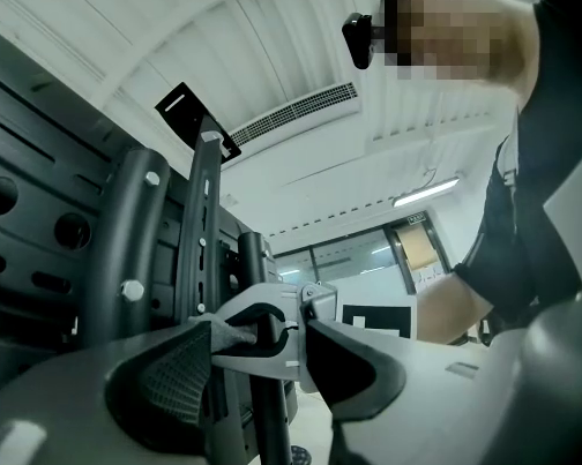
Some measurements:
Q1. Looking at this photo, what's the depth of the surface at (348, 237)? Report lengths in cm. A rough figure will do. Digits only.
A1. 382

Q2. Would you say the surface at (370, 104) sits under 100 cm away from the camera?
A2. nope

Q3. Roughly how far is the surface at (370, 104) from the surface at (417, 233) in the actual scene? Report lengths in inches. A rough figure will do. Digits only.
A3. 113

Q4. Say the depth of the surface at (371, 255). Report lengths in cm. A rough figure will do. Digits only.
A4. 356

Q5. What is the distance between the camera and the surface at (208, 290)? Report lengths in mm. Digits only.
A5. 204

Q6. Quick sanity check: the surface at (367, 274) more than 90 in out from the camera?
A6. yep

